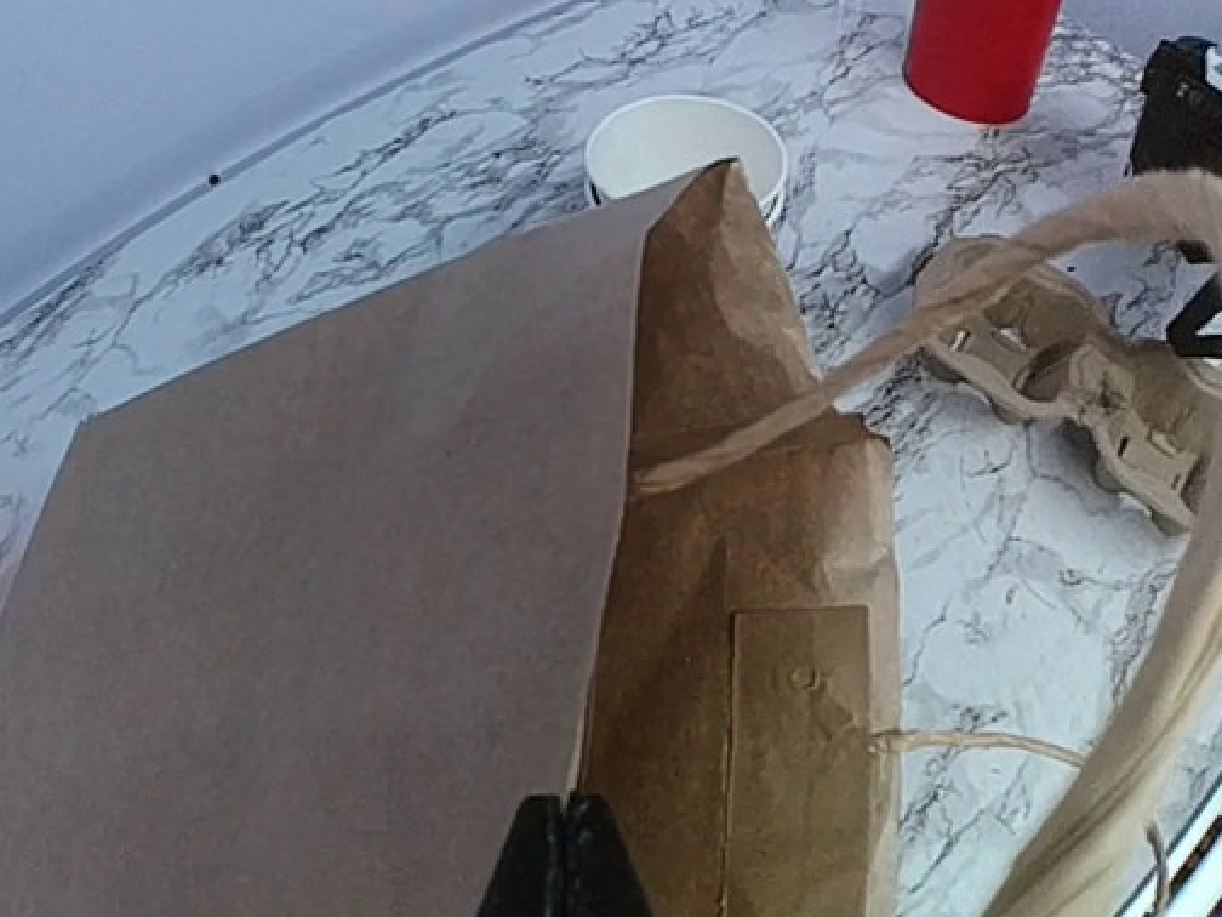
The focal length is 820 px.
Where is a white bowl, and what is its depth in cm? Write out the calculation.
Pixel: (653, 141)
Endpoints: (589, 142), (786, 164)
Apparent size = √((786 − 589)² + (164 − 142)²) = 198 px
Actual size ≈ 8.8 cm
Distance = focal length × actual size / apparent size = 820 × 8.8 / 198 = 36.4 cm
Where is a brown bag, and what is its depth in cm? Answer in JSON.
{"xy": [384, 617], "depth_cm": 13.9}
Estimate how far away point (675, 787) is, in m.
0.211
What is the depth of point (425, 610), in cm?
13.5
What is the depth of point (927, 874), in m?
0.277
